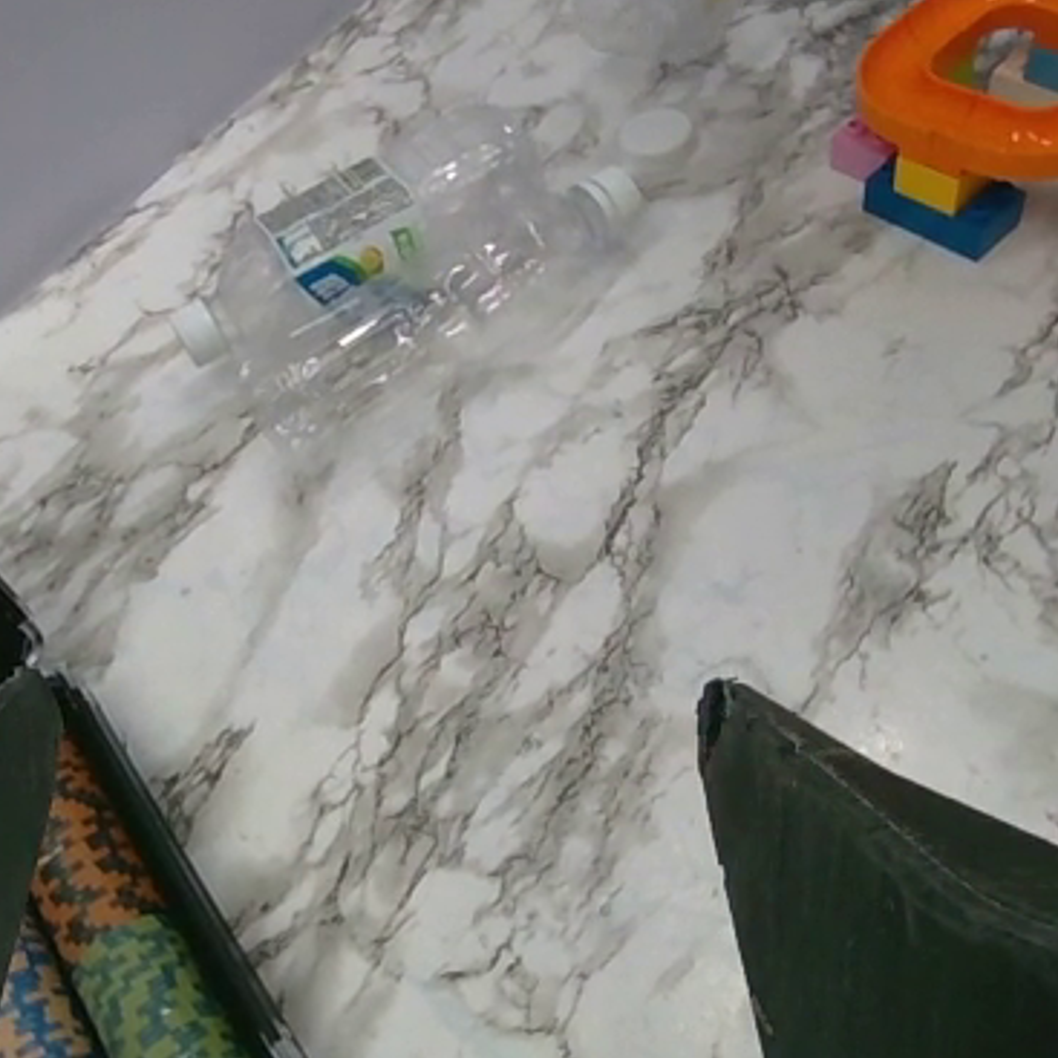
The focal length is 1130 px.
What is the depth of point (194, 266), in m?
0.65
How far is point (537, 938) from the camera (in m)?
0.40
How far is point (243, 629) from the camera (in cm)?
49.9
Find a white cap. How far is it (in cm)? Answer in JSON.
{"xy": [658, 139], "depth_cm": 59.7}
